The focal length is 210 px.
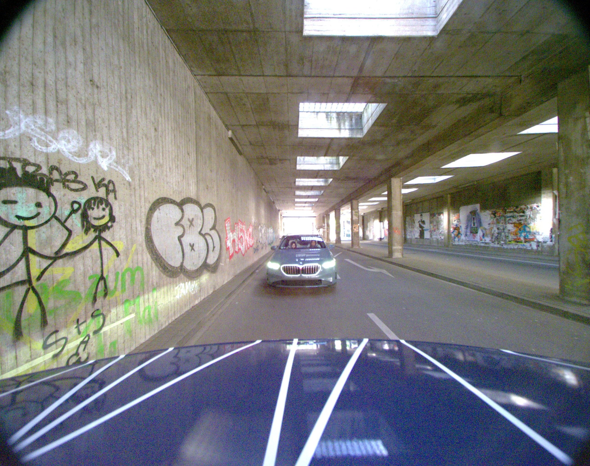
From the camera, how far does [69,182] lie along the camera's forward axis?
6.51 ft

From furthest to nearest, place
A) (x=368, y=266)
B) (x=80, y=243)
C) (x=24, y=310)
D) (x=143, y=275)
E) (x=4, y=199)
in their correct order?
(x=368, y=266) > (x=143, y=275) > (x=80, y=243) > (x=24, y=310) > (x=4, y=199)

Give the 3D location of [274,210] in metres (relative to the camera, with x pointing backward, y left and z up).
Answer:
(-23.12, 2.40, 2.72)

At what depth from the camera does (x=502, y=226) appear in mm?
13328

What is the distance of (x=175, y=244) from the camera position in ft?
12.1

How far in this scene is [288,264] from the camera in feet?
17.4

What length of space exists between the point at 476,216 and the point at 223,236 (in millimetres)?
17891

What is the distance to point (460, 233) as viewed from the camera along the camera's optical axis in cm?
1664

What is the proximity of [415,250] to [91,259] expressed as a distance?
764 inches

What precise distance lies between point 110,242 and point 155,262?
808 millimetres

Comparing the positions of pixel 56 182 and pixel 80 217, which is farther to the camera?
pixel 80 217

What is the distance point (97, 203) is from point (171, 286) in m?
1.81

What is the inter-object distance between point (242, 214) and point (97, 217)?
6.39 metres

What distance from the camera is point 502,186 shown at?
1322 centimetres

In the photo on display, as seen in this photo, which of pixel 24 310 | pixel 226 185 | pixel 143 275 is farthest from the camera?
pixel 226 185

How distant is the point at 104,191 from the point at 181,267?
1.86m

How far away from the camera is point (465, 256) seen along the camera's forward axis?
1265 cm

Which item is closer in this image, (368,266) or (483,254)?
(368,266)

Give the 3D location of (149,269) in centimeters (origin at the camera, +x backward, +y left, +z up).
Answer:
(-303, 214, -50)

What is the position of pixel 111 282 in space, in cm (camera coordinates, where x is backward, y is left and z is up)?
(-243, 216, -55)

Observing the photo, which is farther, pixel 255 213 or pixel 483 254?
pixel 483 254

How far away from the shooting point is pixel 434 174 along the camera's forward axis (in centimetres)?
1203

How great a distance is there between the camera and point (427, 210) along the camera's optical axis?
2087 cm
